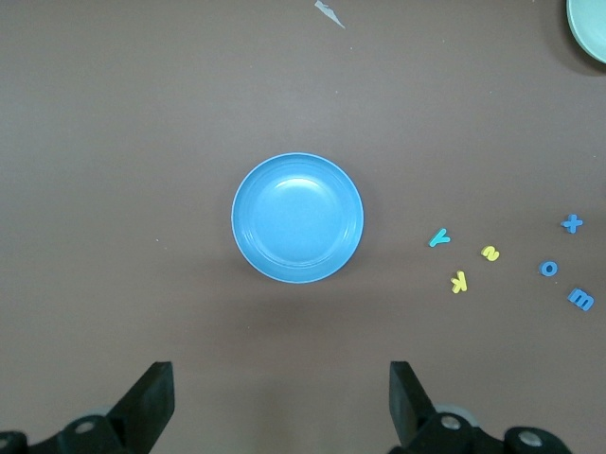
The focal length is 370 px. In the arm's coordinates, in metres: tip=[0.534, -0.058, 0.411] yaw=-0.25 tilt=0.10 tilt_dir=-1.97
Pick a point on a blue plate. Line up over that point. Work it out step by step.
Blue plate: pixel (297, 215)
Where the gripper would land: (303, 222)
Gap right in the image ≈ -0.008 m
Gap up in the image ≈ 0.012 m
Image right, in the arm's axes = (cos(yaw), sin(yaw)) = (cos(-0.25), sin(-0.25)) = (0.969, -0.247)
Image up, in the arm's axes = (-sin(yaw), cos(yaw)) = (0.247, 0.969)
Move = gap right × image right + gap up × image up = -0.008 × (0.969, -0.247) + 0.012 × (0.247, 0.969) = (-0.005, 0.014) m
Target = tip + move = (0.534, -0.058) + (-0.005, 0.014) = (0.529, -0.044) m
Distance to move = √((-0.005)² + 0.014²) = 0.015 m
Lined up to begin with (within 0.02 m)? 0.015 < 0.02, so yes
